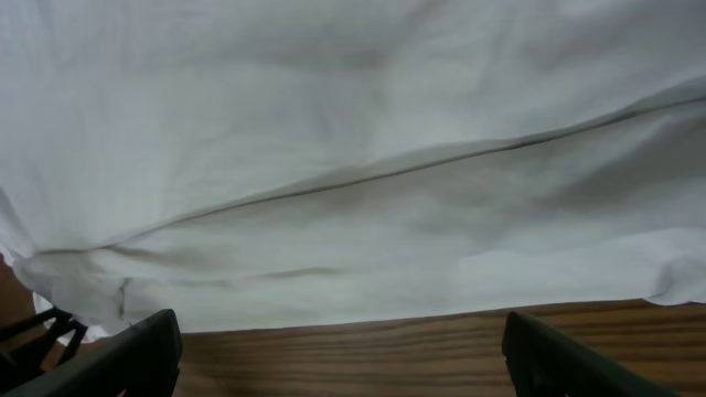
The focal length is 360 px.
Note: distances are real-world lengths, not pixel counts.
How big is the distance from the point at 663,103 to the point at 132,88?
0.254 m

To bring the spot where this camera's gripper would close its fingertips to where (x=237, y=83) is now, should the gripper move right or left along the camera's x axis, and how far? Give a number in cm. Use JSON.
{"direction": "left", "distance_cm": 5.6}

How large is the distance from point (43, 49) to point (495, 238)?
294 mm

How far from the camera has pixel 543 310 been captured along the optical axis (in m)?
0.174

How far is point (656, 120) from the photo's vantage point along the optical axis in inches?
4.64

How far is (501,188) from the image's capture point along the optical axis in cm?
15.1

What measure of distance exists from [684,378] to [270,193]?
22.0cm

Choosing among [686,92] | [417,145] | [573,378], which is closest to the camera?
[573,378]

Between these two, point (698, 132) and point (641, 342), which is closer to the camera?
point (698, 132)

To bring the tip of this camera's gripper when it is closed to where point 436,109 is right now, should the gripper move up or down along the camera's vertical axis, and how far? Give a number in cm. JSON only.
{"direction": "up", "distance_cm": 7.1}

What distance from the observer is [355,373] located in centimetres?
27.0

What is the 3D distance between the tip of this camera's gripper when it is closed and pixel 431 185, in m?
0.088

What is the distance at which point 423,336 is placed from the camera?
0.716 ft

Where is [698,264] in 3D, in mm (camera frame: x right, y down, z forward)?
(132, 25, 135)

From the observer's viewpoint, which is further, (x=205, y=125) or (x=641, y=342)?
(x=205, y=125)

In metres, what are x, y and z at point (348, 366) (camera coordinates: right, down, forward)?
(-0.001, 0.128, 0.269)

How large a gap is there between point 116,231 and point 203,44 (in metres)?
0.214

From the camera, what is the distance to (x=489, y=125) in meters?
0.140

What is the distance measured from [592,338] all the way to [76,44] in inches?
12.82

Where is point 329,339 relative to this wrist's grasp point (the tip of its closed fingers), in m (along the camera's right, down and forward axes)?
(-0.015, 0.068, 0.165)

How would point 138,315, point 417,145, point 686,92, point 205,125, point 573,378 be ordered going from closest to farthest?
point 573,378 → point 686,92 → point 417,145 → point 205,125 → point 138,315

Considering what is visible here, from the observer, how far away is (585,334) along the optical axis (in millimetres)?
171

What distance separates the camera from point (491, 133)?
14.2cm

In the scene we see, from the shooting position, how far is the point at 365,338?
0.242 metres

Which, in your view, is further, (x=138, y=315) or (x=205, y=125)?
(x=138, y=315)

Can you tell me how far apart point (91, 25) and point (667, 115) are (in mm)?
274

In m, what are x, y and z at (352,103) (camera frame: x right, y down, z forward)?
(0.001, -0.042, 0.160)
